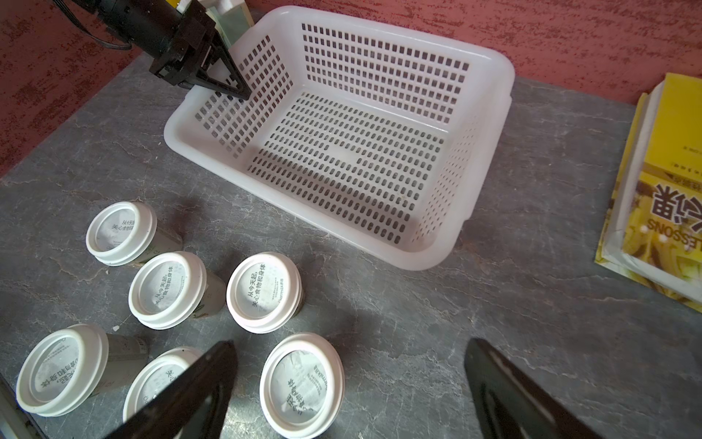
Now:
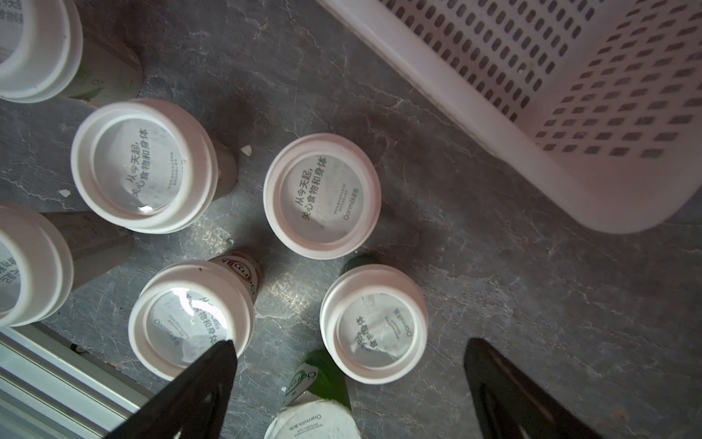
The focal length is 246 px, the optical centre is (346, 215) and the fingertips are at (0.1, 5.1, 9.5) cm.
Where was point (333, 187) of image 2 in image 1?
[270, 281]
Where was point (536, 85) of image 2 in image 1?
[411, 206]
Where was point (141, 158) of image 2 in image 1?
[166, 283]
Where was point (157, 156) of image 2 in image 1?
[174, 280]
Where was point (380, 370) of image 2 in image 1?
[305, 425]
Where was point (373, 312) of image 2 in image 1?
[300, 374]
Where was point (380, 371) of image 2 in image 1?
[305, 426]
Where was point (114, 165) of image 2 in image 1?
[150, 290]
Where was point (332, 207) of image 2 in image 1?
[270, 295]
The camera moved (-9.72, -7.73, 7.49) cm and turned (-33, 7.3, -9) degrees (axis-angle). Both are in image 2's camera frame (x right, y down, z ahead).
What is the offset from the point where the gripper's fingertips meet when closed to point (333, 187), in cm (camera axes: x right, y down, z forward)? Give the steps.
Match in image 1: (270, 281)
Lens distortion: small
Without the rotation = (270, 281) rotated by (33, -7.3, 9) degrees = (232, 118)
Parallax in x = 232 − 333 = -101 px
Pixels from centre = 232 − 346 = -114 px
Depth = (focal length × move right − pixels from centre × move ahead) ÷ parallax = (246 × (-9.72) − (-114) × 7.49) ÷ (-101) = (-2391.12 − (-853.86)) ÷ (-101) = -1537.26 ÷ (-101) = 15.2 cm
Right of the camera = (x − centre x) × depth ÷ focal length = (333 − 346) × 15.2 ÷ 246 = -0.8 cm
Down from the camera = (y − centre y) × depth ÷ focal length = (187 − 215) × 15.2 ÷ 246 = -1.7 cm
From the fingertips = (right, down, depth) − fingertips = (-0.8, -1.7, 15.2) − (0.1, 5.1, 9.5) = (-0.9, -6.8, 5.7) cm
Would the fingertips close on that exact spot? no
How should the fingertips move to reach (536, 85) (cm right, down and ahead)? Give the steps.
Match in image 1: (411, 206)
Lens distortion: small
Without the rotation = (411, 206) rotated by (33, -7.3, 9) degrees = (401, 56)
Parallax in x = 401 − 536 = -135 px
Pixels from centre = 401 − 346 = 55 px
Depth = (focal length × move right − pixels from centre × move ahead) ÷ parallax = (246 × (-9.72) − 55 × 7.49) ÷ (-135) = (-2391.12 − 411.95) ÷ (-135) = -2803.07 ÷ (-135) = 20.8 cm
Right of the camera ≈ 16.1 cm
Down from the camera ≈ -10.2 cm
From the fingertips = (right, down, depth) − fingertips = (16.1, -10.2, 20.8) − (0.1, 5.1, 9.5) = (16.0, -15.3, 11.3) cm
Would the fingertips close on that exact spot? no
